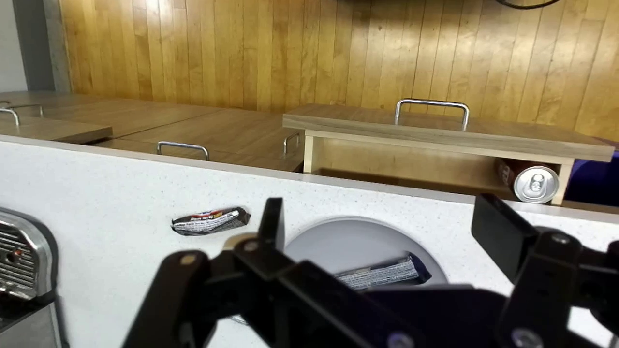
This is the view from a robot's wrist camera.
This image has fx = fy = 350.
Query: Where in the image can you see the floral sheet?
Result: No floral sheet in this image
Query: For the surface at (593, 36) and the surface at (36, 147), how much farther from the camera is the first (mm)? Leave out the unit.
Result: 480
